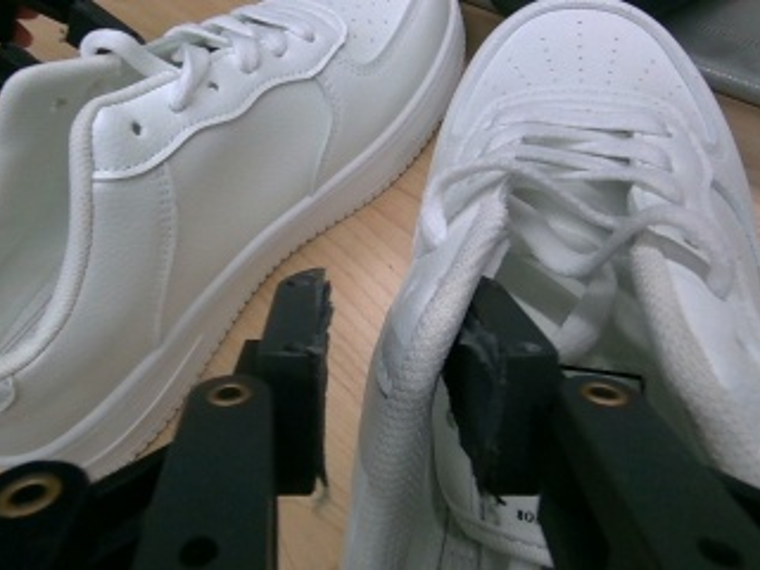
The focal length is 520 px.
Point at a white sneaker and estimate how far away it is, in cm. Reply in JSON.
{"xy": [181, 153], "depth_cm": 15.9}
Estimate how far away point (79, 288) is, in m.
0.15
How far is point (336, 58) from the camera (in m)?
0.19
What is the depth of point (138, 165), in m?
0.15
